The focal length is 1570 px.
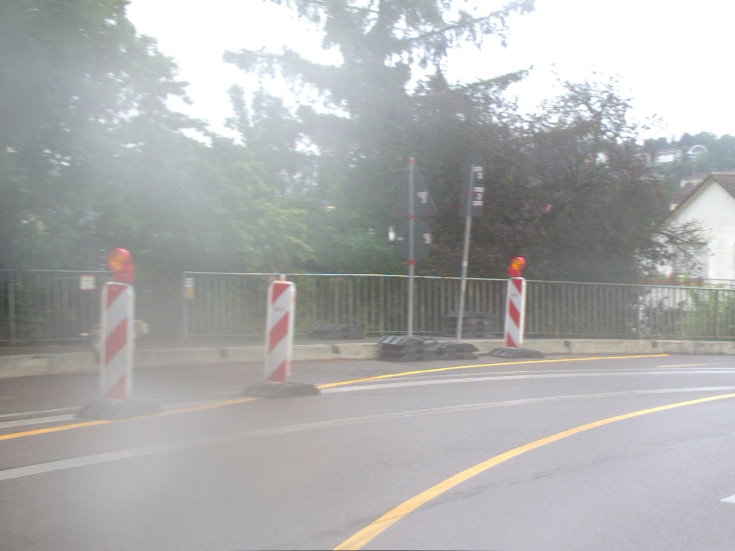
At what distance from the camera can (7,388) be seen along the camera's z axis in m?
16.2

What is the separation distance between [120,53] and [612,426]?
28.3 feet

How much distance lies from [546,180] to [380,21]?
23.1 ft

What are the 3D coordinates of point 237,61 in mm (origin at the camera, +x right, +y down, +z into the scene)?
(-3019, -4951, 36548)

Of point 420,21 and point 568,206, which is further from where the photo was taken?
point 420,21

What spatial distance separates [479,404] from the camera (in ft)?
53.1

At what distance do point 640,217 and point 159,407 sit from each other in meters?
17.9

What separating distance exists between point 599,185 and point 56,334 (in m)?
11.5

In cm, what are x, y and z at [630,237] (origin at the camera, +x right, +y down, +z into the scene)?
(472, -69, 2830)

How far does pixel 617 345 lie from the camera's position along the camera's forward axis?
80.9ft

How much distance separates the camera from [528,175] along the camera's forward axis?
27536 millimetres

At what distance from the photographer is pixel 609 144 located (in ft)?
93.2

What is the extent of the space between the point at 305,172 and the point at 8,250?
15956 mm

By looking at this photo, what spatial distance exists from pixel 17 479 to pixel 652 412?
8.02 meters

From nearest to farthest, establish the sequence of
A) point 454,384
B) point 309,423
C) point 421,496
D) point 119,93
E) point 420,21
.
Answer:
1. point 421,496
2. point 309,423
3. point 454,384
4. point 119,93
5. point 420,21

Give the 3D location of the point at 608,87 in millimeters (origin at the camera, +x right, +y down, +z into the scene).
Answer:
(4296, -3332, 28090)

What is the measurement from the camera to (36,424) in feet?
44.5

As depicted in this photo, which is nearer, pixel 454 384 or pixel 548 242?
pixel 454 384

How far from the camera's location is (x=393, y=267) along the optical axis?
28879mm

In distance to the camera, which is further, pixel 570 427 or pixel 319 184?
pixel 319 184

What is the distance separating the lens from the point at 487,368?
20.9 m

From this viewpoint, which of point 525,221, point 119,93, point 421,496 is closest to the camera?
point 421,496

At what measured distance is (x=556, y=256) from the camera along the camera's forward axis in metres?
27.6
